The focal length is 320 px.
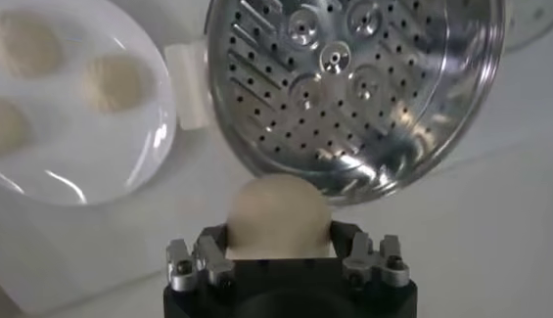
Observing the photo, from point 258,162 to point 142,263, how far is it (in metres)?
0.381

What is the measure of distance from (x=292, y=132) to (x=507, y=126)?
0.519 m

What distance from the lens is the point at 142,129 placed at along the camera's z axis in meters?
0.497

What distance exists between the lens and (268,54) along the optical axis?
36.0cm

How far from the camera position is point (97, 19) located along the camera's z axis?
42.0 cm

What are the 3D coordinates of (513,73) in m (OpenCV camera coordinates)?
(0.445, -0.160, 0.607)

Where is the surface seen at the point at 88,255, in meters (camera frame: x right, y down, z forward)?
(-0.337, 0.173, 0.568)

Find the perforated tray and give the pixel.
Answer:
(349, 74)

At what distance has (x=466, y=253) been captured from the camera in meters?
0.538

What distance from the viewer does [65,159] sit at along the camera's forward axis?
49.4 cm

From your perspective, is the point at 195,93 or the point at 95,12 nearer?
the point at 195,93

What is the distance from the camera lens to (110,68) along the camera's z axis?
1.423 feet

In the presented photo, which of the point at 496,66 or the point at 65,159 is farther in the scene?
the point at 65,159

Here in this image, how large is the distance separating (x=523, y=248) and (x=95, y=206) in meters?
0.729

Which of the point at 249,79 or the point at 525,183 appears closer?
the point at 249,79

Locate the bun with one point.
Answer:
(277,213)

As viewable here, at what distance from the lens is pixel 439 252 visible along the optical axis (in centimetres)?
54.3

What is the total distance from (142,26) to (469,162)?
661 mm

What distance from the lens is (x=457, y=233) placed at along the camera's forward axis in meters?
0.563
